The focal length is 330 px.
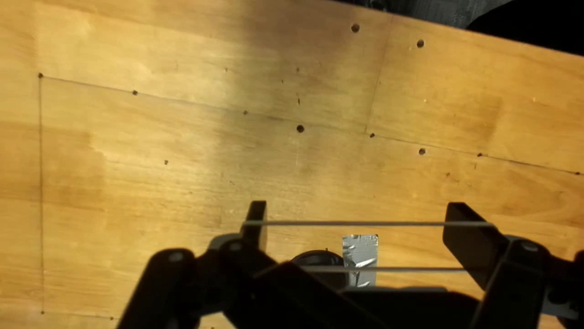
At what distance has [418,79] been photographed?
1.322 feet

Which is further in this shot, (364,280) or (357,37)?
(364,280)

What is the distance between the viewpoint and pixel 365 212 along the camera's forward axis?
444 mm

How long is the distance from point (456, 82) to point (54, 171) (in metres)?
0.496

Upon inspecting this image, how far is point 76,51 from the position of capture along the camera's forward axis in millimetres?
370

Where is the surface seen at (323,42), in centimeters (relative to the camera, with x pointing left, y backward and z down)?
(-3.4, -38.5, -14.2)

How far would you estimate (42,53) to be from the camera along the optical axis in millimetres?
368

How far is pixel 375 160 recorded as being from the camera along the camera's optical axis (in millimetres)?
426

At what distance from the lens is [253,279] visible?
94 mm

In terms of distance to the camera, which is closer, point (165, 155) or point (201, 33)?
point (201, 33)

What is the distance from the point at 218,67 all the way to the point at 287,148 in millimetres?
124

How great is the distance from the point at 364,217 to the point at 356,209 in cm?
1.6

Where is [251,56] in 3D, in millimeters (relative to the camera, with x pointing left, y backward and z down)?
(49, -383, -126)

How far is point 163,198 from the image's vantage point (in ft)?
1.380

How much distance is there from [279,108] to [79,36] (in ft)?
0.761

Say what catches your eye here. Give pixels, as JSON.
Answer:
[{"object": "thin pale rubber band", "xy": [346, 223]}]

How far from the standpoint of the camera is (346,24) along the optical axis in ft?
1.252
